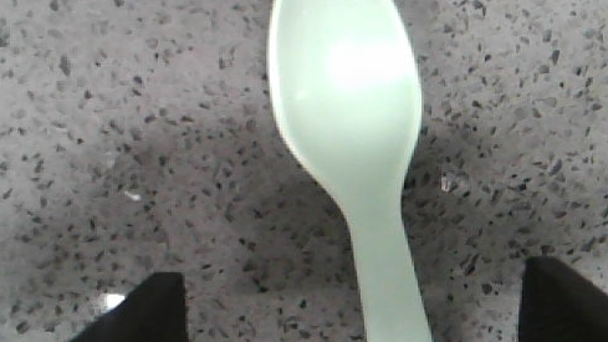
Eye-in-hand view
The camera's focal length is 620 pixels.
Vertical direction from the gripper axis to the pale mint-green spoon located at column 345, row 113 in wrist view = up
sensor-to-pale mint-green spoon located at column 345, row 113 distance (centimeters) = 13.5
